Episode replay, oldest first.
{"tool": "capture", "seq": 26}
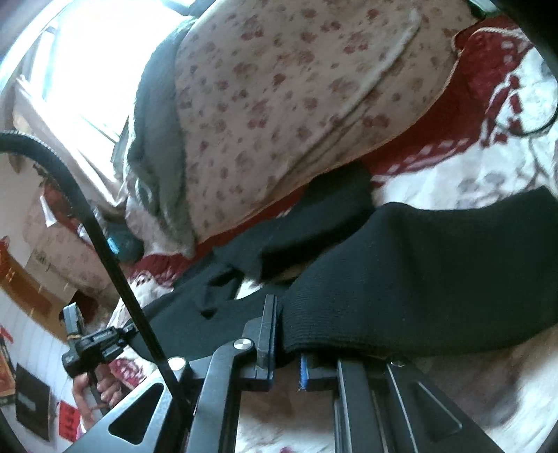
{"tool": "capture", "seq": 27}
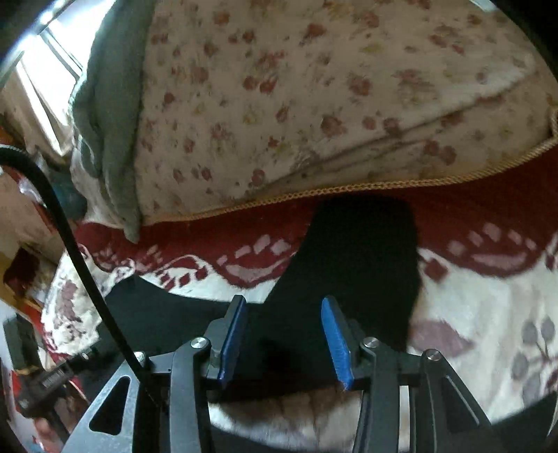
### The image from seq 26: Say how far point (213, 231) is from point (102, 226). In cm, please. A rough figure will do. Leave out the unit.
88

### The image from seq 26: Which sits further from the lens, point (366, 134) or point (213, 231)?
point (213, 231)

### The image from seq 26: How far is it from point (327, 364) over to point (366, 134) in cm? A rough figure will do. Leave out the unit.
35

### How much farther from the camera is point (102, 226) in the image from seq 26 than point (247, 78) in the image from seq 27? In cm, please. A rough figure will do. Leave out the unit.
68

